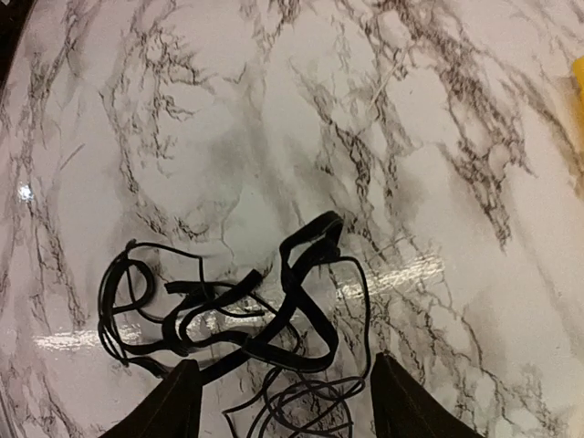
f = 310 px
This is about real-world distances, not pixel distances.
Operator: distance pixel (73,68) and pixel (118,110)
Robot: Approx. 0.090 metres
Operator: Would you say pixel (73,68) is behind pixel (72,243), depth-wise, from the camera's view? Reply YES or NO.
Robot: YES
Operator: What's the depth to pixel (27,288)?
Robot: Approx. 0.176 metres
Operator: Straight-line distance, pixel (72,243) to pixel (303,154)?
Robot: Approx. 0.162 metres
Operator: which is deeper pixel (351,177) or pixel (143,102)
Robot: Pixel (143,102)
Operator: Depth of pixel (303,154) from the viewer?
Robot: Approx. 0.174 metres
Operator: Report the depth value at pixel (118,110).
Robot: Approx. 0.196 metres
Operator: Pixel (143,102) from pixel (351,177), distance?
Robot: Approx. 0.149 metres
